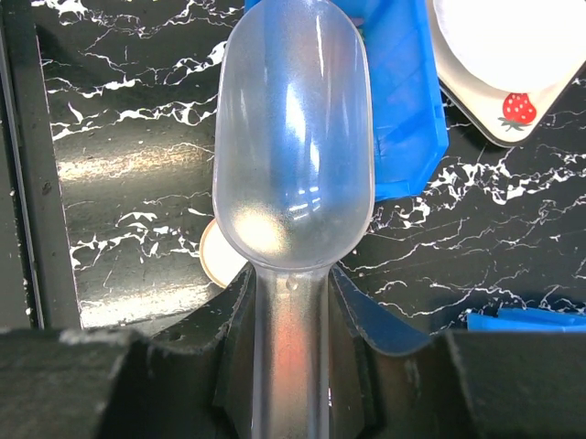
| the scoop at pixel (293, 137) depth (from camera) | 12.8 centimeters |
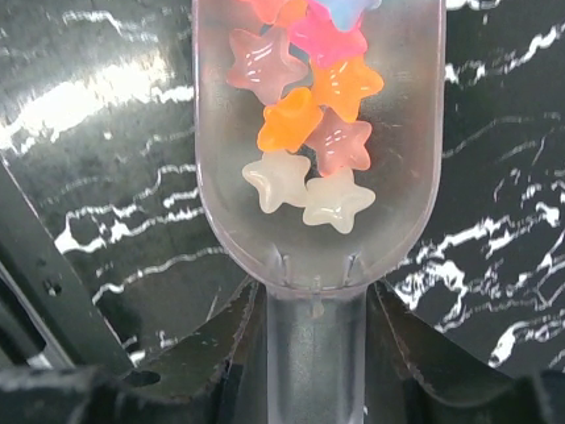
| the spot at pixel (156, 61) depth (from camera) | 26.6 centimeters |
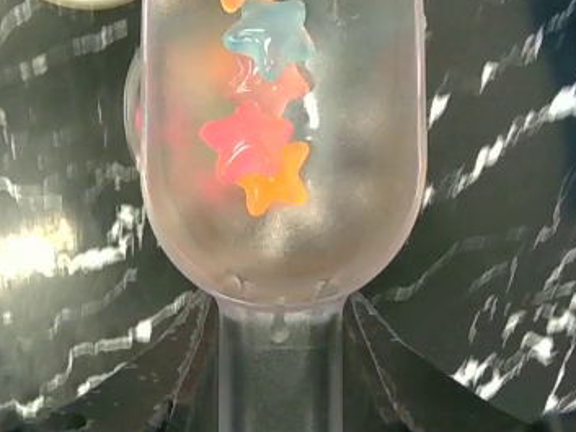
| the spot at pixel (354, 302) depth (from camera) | 13.1 centimeters |
